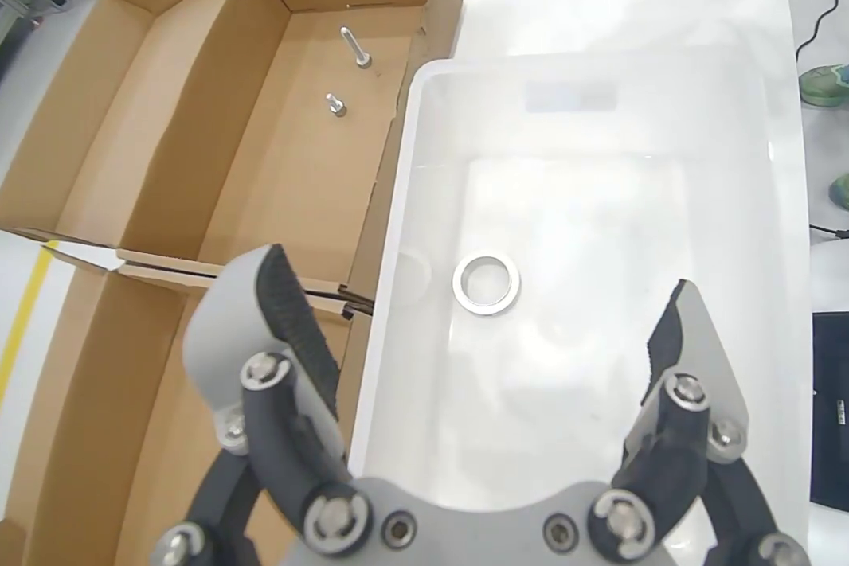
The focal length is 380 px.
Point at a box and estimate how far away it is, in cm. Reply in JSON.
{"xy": [119, 443], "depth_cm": 29.6}
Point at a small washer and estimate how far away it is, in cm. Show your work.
Position in the image: (504, 261)
Edges: (452, 284), (519, 284)
Apparent span = 519 - 452 = 67 px
Real span ≈ 5.0 cm
Distance from the camera = focal length · real span / apparent span = 380 · 5.0 / 67 = 28.4 cm
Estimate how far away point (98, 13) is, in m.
0.419
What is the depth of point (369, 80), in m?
0.369
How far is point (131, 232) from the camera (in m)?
0.301
